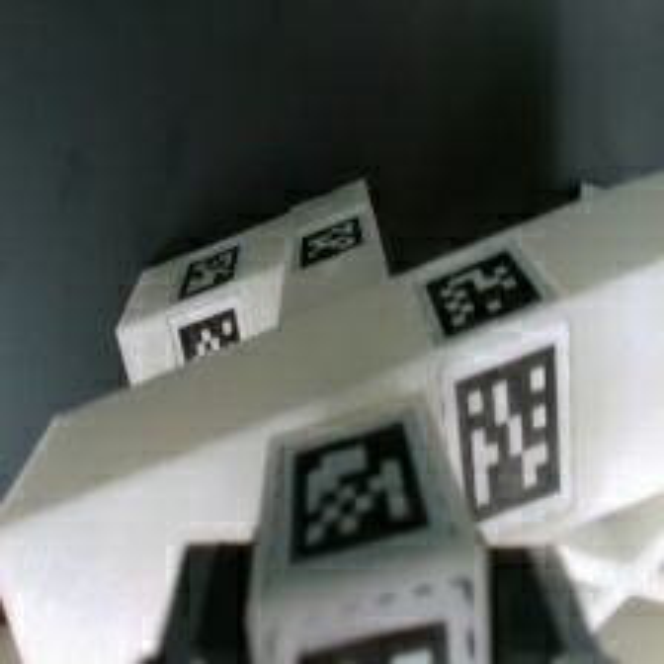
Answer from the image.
Q1. depth from camera for the surface at (600, 579)
I need it in m. A rough figure will do.
A1. about 0.11 metres

Q2. depth from camera for the surface at (66, 137)
I need it in m. A rough figure will do.
A2. about 0.17 metres

Q3. depth from camera for the surface at (526, 416)
I need it in m. A rough figure will do.
A3. about 0.09 metres

Q4. depth from camera for the surface at (40, 336)
I need it in m. A rough figure will do.
A4. about 0.19 metres

Q5. depth from camera for the surface at (108, 114)
I need it in m. A rough figure will do.
A5. about 0.17 metres

